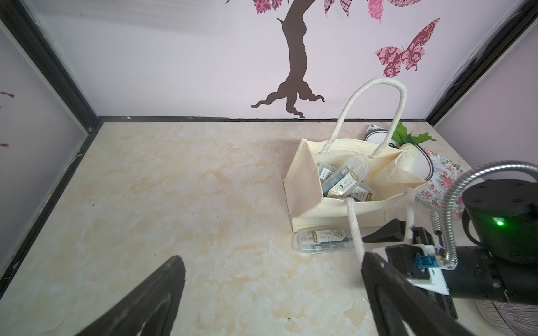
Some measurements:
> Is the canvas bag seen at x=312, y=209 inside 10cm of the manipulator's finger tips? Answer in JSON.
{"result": false}
